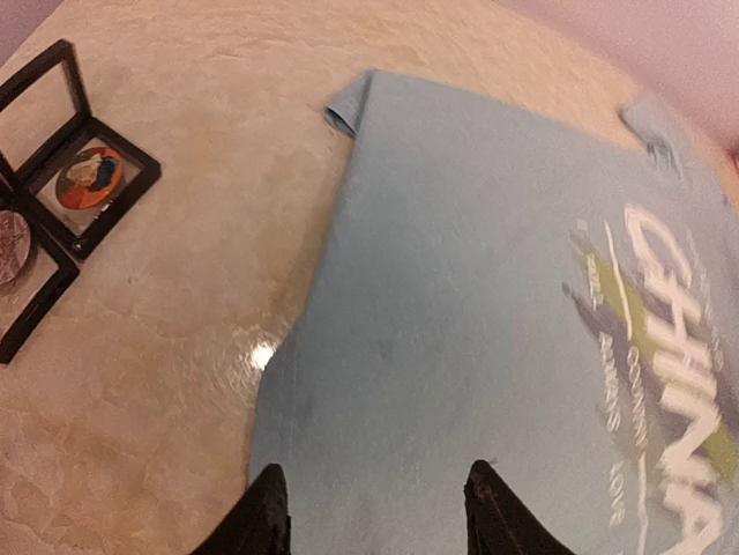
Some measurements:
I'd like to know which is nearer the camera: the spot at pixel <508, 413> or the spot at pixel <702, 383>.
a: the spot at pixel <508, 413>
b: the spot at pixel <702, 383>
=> a
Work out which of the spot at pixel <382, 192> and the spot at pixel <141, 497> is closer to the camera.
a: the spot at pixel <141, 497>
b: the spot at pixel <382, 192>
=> a
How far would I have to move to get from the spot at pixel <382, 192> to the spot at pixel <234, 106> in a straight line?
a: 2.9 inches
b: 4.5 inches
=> b
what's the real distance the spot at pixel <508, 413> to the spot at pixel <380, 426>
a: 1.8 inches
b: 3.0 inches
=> b
